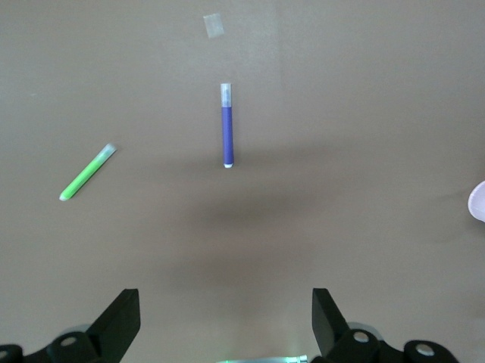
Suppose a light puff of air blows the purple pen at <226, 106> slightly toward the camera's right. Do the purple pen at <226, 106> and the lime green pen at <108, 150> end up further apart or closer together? Further apart.
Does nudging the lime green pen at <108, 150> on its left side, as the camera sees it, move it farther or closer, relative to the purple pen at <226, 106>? Closer.
